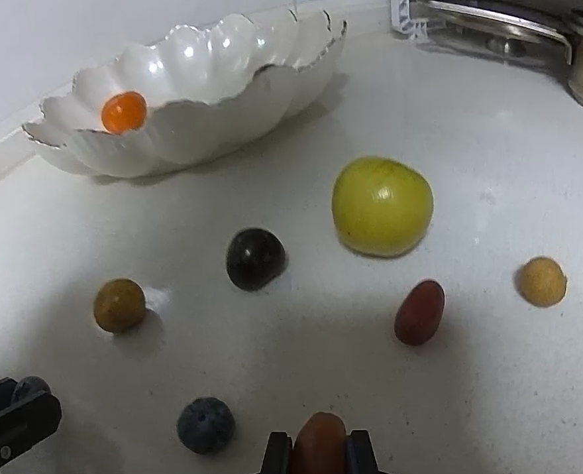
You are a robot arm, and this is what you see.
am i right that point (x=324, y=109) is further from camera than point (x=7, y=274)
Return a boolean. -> True
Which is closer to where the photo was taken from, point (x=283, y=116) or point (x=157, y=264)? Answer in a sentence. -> It's point (x=157, y=264).
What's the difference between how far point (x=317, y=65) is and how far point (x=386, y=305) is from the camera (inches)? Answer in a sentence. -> It's 3.4 inches farther away.
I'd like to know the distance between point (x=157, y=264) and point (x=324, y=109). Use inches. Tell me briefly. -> Somewhere around 7.9 inches.
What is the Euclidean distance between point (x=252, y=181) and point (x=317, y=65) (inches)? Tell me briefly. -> ~3.6 inches
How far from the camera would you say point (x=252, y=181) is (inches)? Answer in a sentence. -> The camera is 10.8 inches from point (x=252, y=181).
